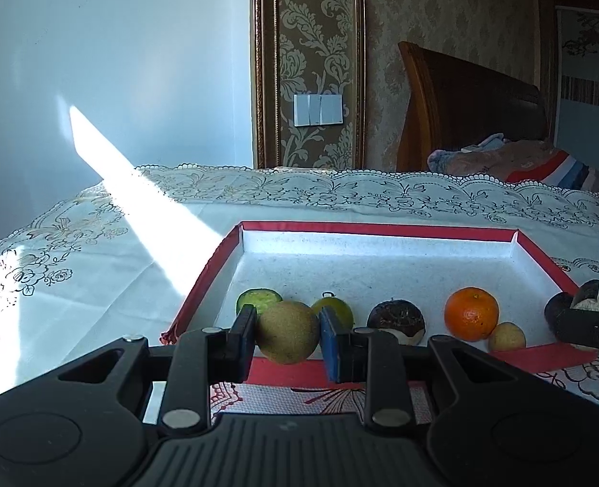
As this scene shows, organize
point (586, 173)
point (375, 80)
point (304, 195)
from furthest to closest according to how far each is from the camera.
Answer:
point (586, 173), point (375, 80), point (304, 195)

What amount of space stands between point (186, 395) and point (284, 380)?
0.480 feet

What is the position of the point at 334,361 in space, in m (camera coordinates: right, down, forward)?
(0.011, 0.037, 0.108)

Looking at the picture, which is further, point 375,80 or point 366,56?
point 375,80

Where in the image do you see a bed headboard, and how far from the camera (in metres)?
[469,100], 1.365 metres

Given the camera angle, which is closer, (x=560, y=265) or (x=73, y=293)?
(x=73, y=293)

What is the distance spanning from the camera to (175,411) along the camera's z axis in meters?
0.06

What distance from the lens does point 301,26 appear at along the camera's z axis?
2.771ft

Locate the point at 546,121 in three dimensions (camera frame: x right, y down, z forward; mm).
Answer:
(1939, -917, 2191)

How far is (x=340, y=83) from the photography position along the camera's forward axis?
99.1 centimetres

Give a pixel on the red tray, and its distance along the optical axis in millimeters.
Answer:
[378, 228], 362 millimeters

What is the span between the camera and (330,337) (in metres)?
0.12

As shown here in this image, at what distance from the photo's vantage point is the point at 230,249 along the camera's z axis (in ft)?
1.10

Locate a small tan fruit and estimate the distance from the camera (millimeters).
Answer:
[507,336], 213 millimeters

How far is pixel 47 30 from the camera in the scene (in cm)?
54.9

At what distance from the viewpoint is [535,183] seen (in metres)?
0.61

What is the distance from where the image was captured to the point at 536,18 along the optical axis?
1897mm

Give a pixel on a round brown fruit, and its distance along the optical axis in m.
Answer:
[288, 331], 0.138 m

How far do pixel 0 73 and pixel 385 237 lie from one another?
0.85 meters

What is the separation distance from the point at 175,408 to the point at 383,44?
130.9cm

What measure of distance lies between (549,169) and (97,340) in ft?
5.76
